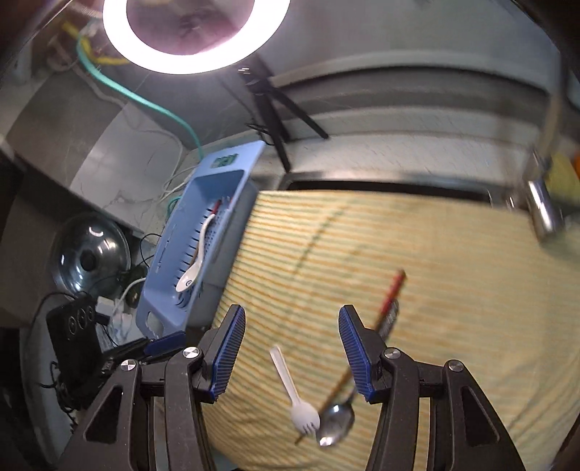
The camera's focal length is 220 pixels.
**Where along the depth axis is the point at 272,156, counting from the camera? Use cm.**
45.1 centimeters.

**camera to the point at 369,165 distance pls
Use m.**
The depth is 0.324 meters.

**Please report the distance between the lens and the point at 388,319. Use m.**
Its depth is about 0.198 meters.

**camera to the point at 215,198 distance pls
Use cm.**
It's 45.3 centimeters away.

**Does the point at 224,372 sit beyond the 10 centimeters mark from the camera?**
no

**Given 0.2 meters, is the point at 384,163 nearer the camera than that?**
no

